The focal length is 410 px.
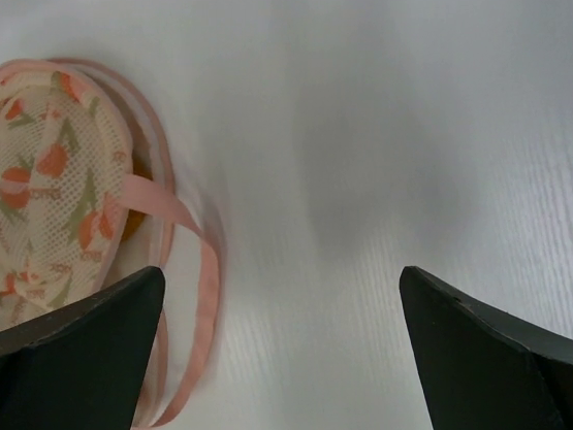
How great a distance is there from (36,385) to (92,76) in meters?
0.272

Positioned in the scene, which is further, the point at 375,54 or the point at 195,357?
the point at 195,357

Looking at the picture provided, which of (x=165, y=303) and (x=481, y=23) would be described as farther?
(x=165, y=303)

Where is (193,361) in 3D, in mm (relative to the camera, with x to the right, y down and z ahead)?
(-66, 105, 288)

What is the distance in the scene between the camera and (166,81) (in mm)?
270

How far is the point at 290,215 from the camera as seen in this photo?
9.75 inches

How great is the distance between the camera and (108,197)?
0.845 feet

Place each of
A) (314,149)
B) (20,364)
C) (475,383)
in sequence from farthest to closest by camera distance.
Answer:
(314,149) > (475,383) > (20,364)

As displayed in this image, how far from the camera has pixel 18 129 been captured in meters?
0.273

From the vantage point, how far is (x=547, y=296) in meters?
0.200

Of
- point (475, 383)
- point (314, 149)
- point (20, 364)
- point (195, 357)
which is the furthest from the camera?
point (195, 357)

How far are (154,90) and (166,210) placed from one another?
0.083m

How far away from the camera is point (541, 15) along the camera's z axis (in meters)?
0.189

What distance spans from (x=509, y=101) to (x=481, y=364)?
15.7 centimetres

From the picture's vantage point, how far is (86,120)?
26.5cm

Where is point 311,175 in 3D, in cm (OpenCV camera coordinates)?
(1.5, -2.3, 24.0)

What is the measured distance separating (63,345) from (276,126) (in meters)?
0.186

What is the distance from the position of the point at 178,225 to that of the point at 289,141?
0.099 meters

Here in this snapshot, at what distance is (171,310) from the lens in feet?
0.952

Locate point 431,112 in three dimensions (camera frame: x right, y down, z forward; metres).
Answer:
(0.076, -0.054, 0.212)

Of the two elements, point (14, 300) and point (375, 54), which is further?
point (14, 300)

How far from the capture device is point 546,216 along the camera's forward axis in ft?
0.646
